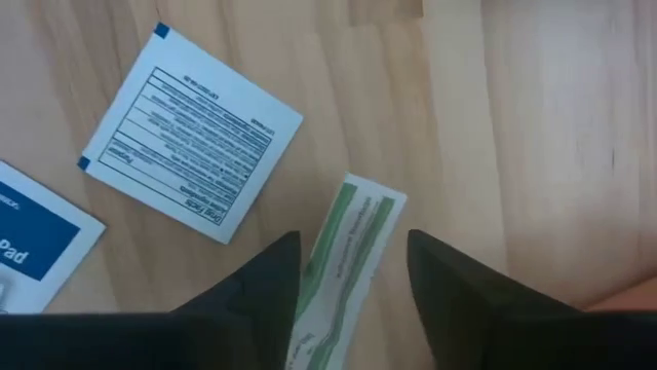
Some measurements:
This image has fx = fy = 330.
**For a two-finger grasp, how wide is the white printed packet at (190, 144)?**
Around 51 millimeters

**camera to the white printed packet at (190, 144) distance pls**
Around 103 millimeters

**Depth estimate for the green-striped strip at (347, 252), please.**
Around 112 millimeters

